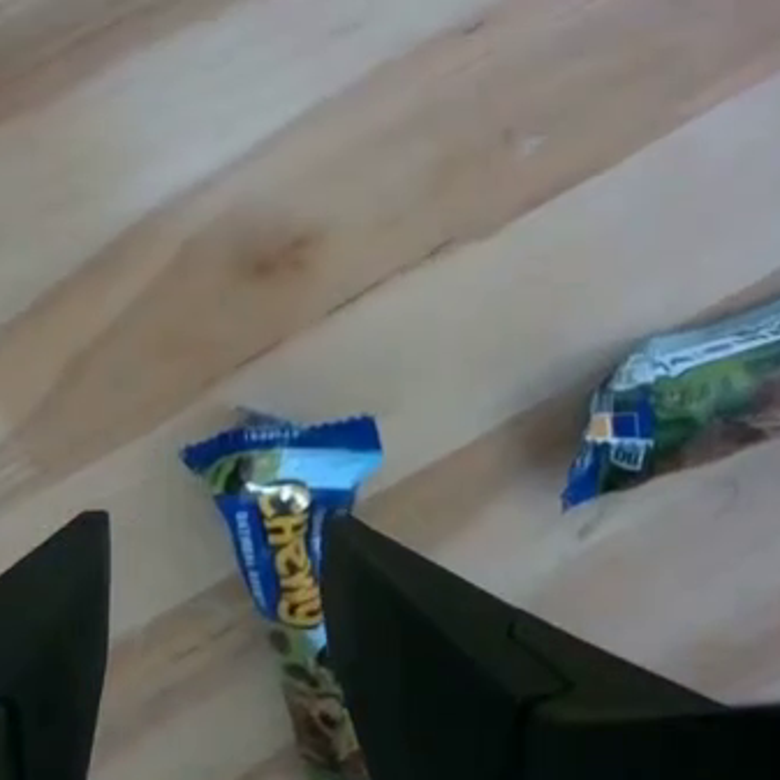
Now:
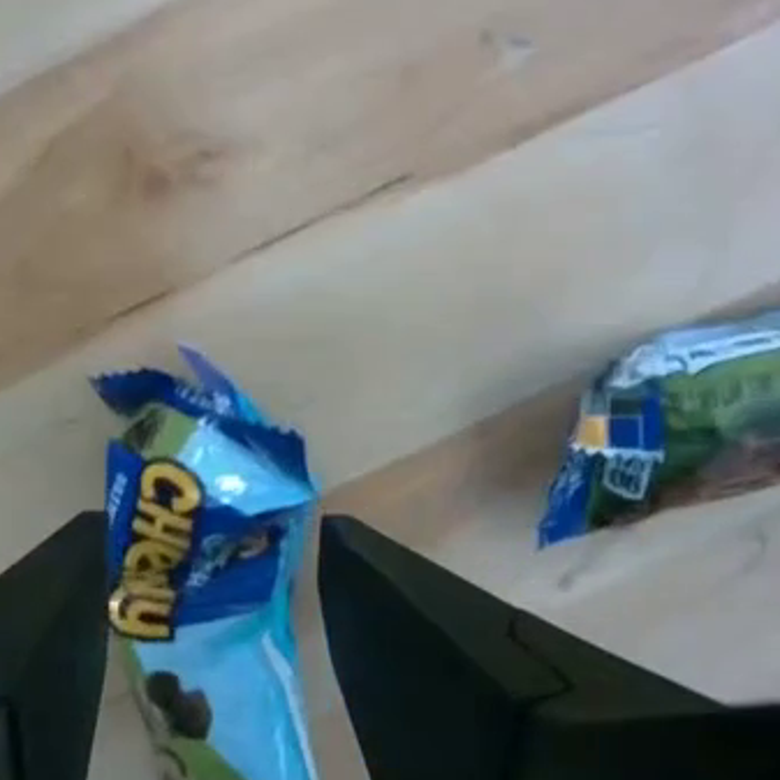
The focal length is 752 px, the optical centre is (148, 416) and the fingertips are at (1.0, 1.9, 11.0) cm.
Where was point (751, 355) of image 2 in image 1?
[716, 359]
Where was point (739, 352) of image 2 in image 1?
[708, 358]
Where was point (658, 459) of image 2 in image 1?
[650, 444]
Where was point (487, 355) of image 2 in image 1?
[518, 366]
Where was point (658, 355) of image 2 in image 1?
[647, 362]
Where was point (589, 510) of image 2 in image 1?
[600, 479]
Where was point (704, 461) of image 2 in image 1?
[685, 441]
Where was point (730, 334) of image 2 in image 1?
[702, 341]
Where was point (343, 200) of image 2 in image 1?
[404, 263]
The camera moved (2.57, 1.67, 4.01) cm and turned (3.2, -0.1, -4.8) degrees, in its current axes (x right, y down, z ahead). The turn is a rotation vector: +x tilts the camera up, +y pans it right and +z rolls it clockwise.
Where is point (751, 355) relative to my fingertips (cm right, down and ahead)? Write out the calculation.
Match in image 1: (716, 359)
Lens distortion: small
Without the rotation = (716, 359) rotated by (-3.2, 0.1, 4.8) degrees = (719, 449)
Shift in y = 449 - 355 = 94 px
Pixels from centre = 449 - 416 = 33 px
Depth = (focal length * move down - pixels from centre * move ahead) / shift = (752 * 1.67 - 33 * 4.01) / 94 = (1255.84 - 132.33) / 94 = 1123.51 / 94 = 12.0 cm
Right of the camera ≈ 9.8 cm
Down from the camera ≈ -1.0 cm
From the fingertips = (right, down, depth) - fingertips = (9.8, -1.0, 12.0) - (1.0, 1.9, 11.0) = (8.8, -2.9, 1.0) cm
Between the fingers? no
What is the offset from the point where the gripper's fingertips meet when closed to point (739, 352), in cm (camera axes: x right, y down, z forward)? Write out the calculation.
Match in image 1: (708, 358)
Lens distortion: small
Without the rotation = (708, 358) rotated by (-3.2, 0.1, 4.8) degrees = (711, 447)
Shift in y = 447 - 352 = 95 px
Pixels from centre = 447 - 416 = 31 px
Depth = (focal length * move down - pixels from centre * move ahead) / shift = (752 * 1.67 - 31 * 4.01) / 95 = (1255.84 - 124.31) / 95 = 1131.53 / 95 = 11.9 cm
Right of the camera ≈ 9.5 cm
Down from the camera ≈ -1.0 cm
From the fingertips = (right, down, depth) - fingertips = (9.5, -1.0, 11.9) - (1.0, 1.9, 11.0) = (8.5, -2.9, 0.9) cm
Between the fingers? no
